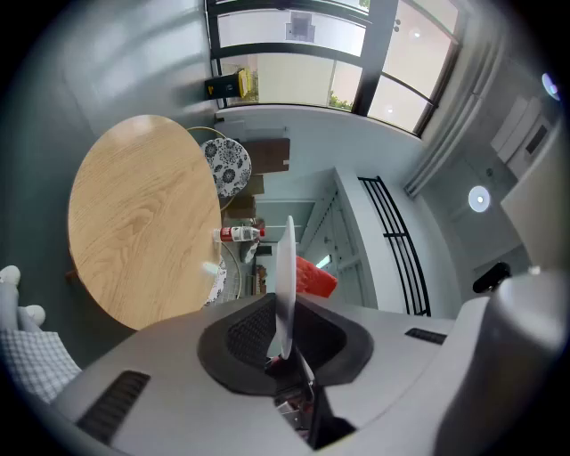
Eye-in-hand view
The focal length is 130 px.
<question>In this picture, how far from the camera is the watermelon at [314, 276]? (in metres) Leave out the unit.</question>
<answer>0.13</answer>
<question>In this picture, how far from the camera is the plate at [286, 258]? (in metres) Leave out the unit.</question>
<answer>0.11</answer>
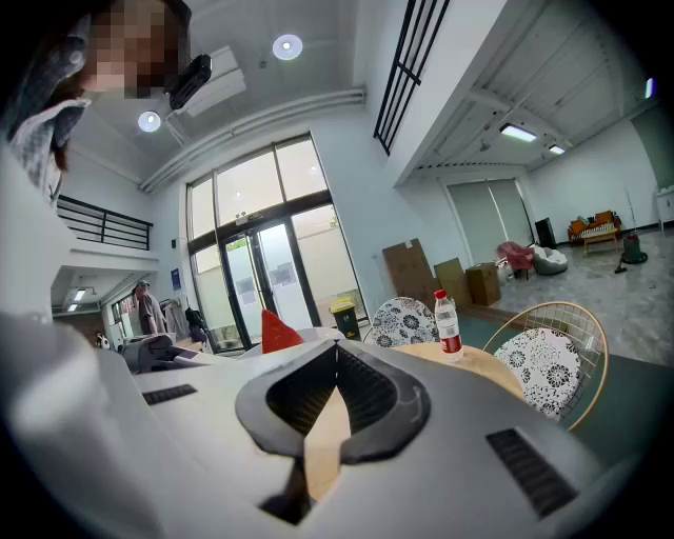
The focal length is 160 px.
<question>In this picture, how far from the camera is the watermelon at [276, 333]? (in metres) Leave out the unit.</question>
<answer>0.16</answer>
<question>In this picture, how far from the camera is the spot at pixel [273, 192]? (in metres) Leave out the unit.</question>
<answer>2.99</answer>
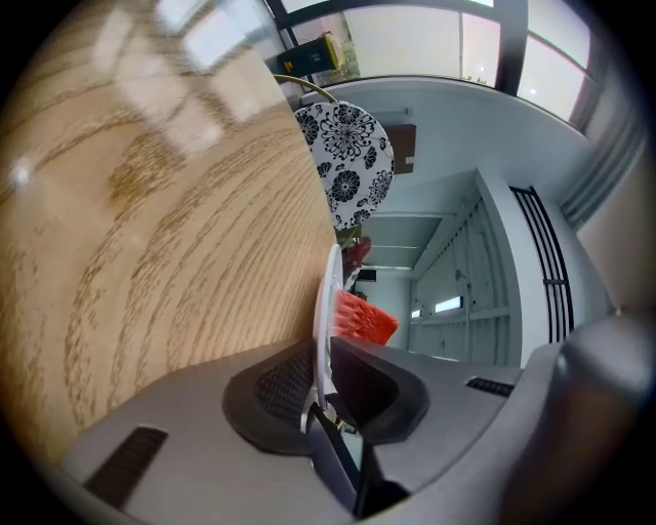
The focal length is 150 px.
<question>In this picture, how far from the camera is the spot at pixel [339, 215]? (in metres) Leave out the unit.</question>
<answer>0.49</answer>
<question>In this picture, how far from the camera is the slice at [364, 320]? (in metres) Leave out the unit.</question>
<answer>0.13</answer>
